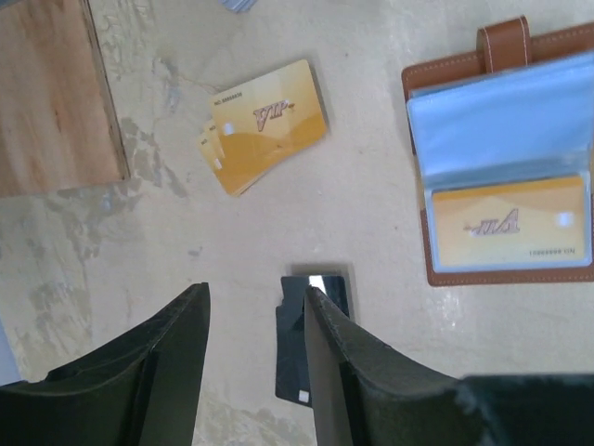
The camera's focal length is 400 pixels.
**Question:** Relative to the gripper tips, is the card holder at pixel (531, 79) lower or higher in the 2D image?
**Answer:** higher

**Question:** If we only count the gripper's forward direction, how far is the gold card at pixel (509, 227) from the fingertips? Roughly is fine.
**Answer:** 0.09 meters

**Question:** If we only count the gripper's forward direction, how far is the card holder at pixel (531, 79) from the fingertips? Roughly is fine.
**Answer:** 0.12 meters

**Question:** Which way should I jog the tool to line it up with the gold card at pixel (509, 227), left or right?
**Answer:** right

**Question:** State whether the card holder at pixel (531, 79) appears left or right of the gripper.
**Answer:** right

